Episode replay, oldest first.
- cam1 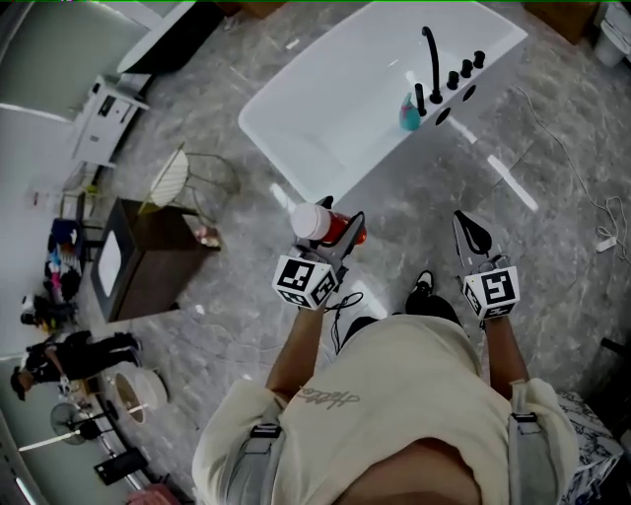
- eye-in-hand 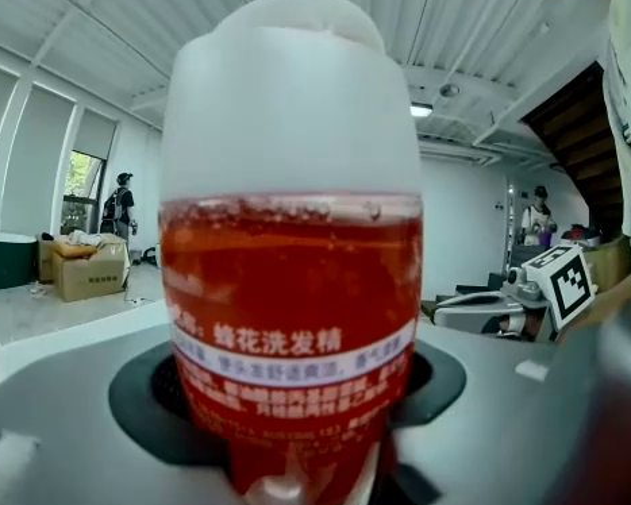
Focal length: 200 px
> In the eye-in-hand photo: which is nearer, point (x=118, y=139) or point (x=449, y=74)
point (x=449, y=74)
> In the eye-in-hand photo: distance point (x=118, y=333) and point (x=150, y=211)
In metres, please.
roughly 3.51 m
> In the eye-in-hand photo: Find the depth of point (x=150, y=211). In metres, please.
roughly 3.12 m
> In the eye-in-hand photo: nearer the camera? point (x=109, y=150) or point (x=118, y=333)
point (x=118, y=333)
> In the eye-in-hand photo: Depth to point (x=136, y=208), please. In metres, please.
roughly 2.83 m
